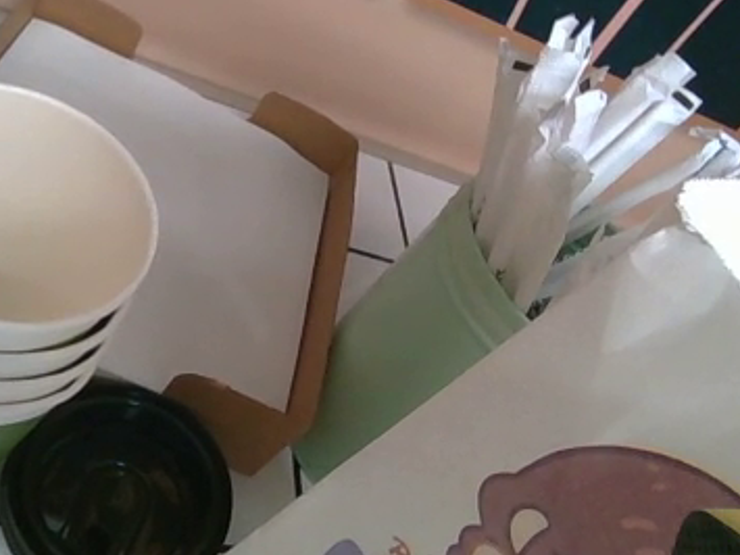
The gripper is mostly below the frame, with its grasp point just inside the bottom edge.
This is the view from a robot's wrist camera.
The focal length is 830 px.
> Tell me how much farther the gripper must advance to line up with the black lid. [inches]
About 7.4in.
> What depth would a depth sensor at the camera report for the cardboard tray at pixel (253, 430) (inches)?
About 14.3in.
> With respect to the gripper, is the black lid located on the left or on the right?
Left.
